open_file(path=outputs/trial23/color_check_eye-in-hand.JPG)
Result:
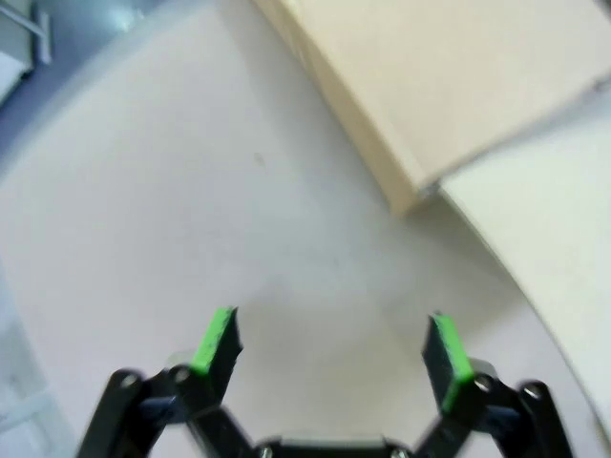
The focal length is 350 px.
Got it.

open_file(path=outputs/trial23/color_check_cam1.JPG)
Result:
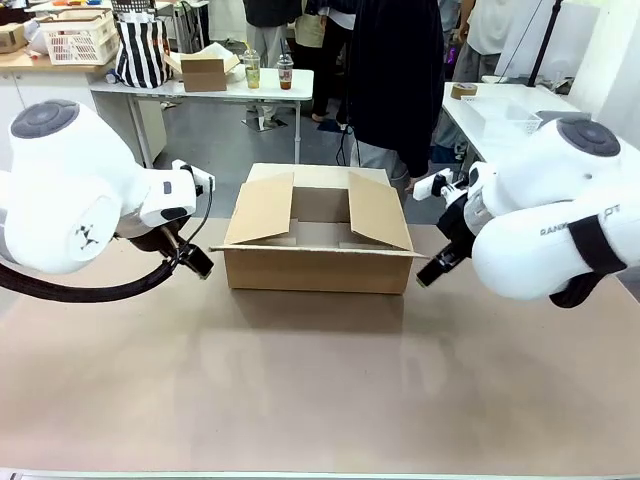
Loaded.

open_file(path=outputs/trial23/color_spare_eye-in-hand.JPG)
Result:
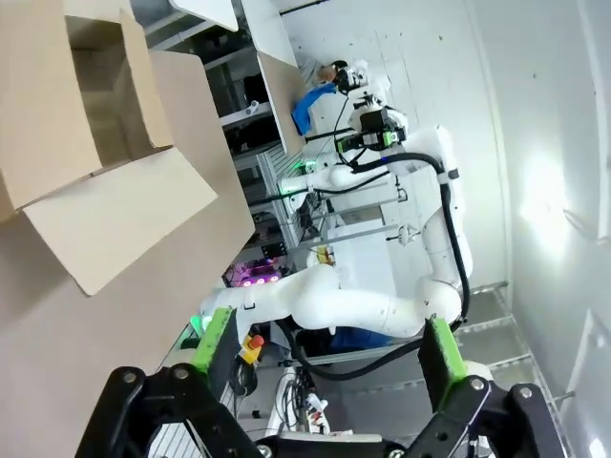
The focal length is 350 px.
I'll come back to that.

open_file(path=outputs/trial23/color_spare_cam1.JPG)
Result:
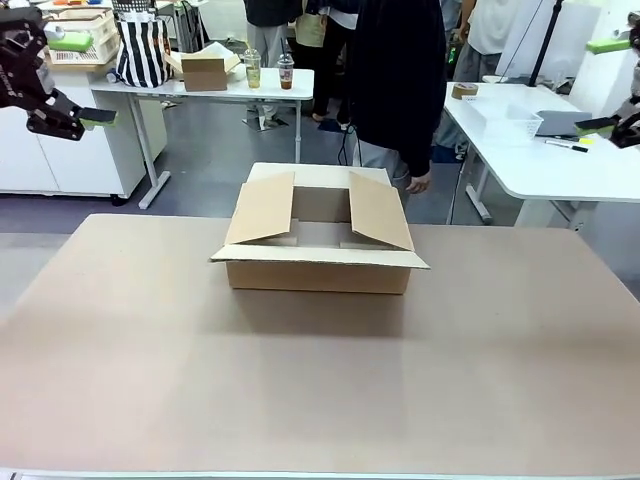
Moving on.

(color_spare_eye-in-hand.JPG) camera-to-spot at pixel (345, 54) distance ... 279 cm
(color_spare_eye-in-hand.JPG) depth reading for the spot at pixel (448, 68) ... 269 cm
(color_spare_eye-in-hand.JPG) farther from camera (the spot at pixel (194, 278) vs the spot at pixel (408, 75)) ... The spot at pixel (408, 75)
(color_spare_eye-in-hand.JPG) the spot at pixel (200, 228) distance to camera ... 81 cm
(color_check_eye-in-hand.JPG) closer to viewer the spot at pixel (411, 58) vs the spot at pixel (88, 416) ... The spot at pixel (411, 58)
